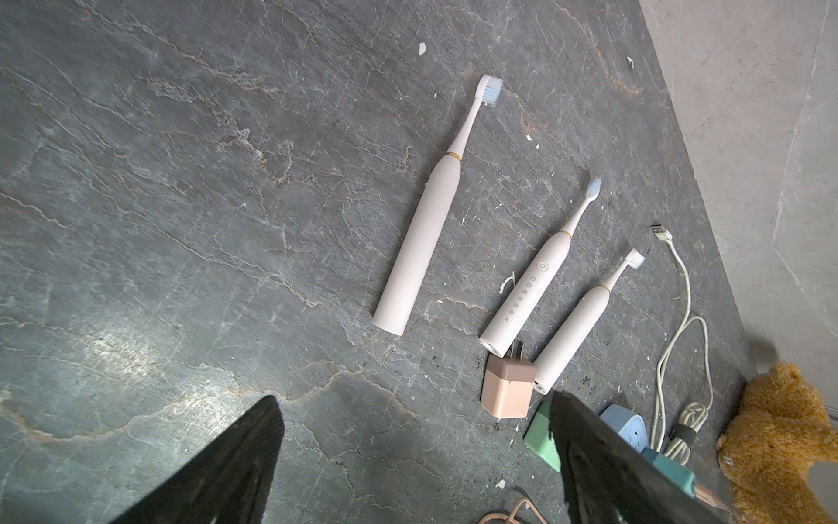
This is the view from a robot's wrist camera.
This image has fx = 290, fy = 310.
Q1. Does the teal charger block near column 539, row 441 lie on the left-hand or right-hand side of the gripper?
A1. Right, I think.

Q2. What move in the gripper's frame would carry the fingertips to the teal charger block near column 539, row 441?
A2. Shift 4.7in to the right, 7.8in down and 4.5in forward.

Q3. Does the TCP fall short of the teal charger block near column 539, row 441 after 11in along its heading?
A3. No.

